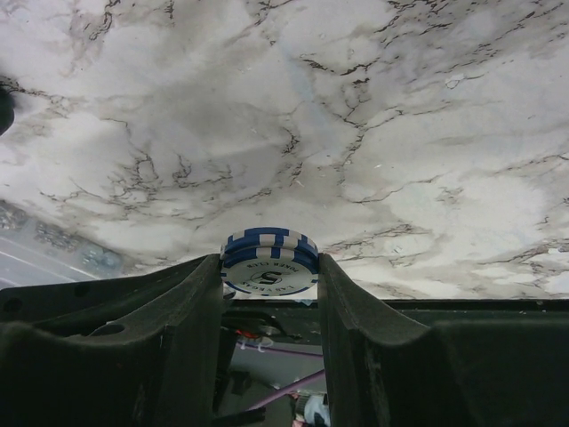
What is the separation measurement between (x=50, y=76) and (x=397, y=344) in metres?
0.223

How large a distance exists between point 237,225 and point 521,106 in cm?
19.7

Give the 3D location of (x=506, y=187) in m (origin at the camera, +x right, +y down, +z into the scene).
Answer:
(0.116, -0.015, 0.183)

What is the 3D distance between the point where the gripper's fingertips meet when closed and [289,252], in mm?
23

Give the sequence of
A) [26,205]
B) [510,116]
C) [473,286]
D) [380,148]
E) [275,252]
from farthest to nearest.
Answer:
1. [26,205]
2. [473,286]
3. [380,148]
4. [510,116]
5. [275,252]

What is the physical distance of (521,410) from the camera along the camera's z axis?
2.9 cm

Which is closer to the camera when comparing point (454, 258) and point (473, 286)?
point (454, 258)

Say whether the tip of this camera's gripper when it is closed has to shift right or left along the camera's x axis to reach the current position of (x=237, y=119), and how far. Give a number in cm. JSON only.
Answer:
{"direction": "left", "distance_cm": 2.0}

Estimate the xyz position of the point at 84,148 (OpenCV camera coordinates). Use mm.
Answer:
(-137, -46, 235)

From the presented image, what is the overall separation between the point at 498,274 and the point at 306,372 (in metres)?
0.484

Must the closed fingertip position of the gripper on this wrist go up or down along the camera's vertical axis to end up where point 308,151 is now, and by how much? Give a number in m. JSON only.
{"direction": "up", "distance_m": 0.055}

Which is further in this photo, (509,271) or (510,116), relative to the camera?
(509,271)

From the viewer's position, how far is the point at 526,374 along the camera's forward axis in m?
0.031

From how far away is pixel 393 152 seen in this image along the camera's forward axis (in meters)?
0.180

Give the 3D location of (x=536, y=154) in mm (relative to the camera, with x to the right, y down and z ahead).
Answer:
(117, -29, 162)

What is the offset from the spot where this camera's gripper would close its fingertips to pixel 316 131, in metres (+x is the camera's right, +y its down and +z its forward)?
(0.021, -0.063, 0.030)

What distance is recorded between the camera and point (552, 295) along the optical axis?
26.2 centimetres

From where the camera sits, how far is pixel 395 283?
0.300 meters

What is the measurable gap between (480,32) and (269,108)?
0.094 metres

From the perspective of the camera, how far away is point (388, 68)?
0.471 feet

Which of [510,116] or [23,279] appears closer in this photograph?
[510,116]

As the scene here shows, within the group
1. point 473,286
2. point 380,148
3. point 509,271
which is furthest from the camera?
point 473,286

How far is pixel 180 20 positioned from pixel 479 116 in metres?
0.135

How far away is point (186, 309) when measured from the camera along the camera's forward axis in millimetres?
87

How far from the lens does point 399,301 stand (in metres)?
0.326

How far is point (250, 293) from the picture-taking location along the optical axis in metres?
0.153

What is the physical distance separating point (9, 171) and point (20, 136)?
6.3 centimetres
